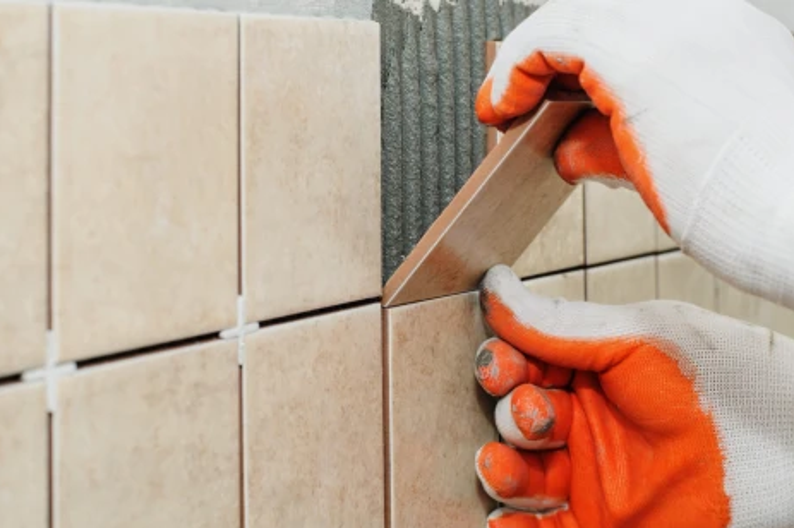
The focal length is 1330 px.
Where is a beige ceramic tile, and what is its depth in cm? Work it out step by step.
Pixel: (309, 163)
Edges: (309, 19), (309, 307)
Size in the image = 307 - 19 = 288 px
Physical size ≈ 10.8 cm
Depth = focal length * physical size / size in the image = 1330 * 10.8 / 288 = 49.9 cm
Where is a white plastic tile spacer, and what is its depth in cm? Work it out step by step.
Pixel: (52, 372)
Edges: (48, 412), (54, 331)
Size in the image = sqrt((54 - 48)^2 + (412 - 331)^2) = 81 px
Physical size ≈ 2.6 cm
Depth = focal length * physical size / size in the image = 1330 * 2.6 / 81 = 42.7 cm
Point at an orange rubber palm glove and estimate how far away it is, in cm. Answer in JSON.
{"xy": [643, 427], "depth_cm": 57.7}
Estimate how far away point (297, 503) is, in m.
0.501
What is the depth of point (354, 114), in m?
0.514
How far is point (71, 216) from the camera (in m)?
0.423
